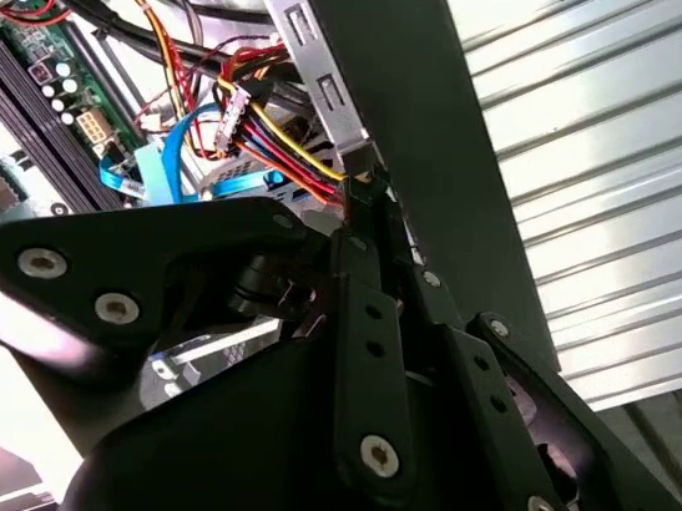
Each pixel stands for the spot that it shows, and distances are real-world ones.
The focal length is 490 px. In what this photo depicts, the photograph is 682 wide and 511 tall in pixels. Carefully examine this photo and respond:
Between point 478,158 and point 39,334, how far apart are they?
14.0cm

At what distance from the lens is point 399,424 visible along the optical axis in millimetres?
72

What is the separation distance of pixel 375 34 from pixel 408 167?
0.044 meters

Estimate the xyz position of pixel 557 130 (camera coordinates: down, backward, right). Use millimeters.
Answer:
(-87, -341, 150)

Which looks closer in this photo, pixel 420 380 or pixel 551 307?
pixel 420 380

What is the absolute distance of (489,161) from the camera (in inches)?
6.53

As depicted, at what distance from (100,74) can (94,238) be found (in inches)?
10.84

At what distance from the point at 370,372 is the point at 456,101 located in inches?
4.19

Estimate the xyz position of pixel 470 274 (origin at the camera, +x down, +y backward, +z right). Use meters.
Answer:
(0.007, -0.191, 0.050)

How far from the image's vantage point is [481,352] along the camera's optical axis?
0.328 feet

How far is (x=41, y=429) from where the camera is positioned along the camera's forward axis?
67 millimetres

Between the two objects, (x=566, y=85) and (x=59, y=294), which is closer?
(x=59, y=294)

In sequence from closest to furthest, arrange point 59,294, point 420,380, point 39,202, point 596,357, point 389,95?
point 59,294
point 420,380
point 389,95
point 39,202
point 596,357

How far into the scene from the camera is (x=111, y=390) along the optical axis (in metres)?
0.071

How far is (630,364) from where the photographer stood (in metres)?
0.454

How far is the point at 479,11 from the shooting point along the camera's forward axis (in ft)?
0.978

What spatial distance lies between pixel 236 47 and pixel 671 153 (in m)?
0.309

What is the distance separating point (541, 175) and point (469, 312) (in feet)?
0.662

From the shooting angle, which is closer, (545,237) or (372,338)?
(372,338)

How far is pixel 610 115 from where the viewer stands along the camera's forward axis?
336 millimetres

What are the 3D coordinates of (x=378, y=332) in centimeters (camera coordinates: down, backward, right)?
(1.4, -8.9, 0.7)

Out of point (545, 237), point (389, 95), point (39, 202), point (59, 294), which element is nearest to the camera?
point (59, 294)

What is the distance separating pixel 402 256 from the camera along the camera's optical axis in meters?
0.135
